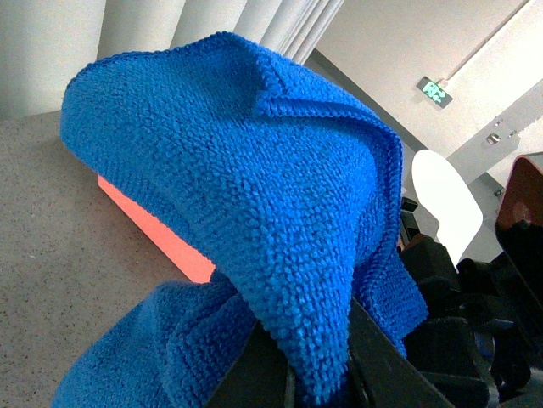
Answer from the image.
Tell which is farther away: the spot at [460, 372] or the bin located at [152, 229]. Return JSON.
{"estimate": "bin located at [152, 229]"}

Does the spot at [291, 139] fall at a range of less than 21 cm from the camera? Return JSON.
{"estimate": true}

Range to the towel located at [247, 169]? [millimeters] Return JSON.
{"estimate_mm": 80}

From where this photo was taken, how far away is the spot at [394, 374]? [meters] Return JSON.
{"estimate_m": 0.060}

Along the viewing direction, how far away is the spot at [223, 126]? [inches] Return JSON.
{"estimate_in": 3.5}

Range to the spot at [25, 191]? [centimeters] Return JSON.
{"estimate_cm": 41.8}

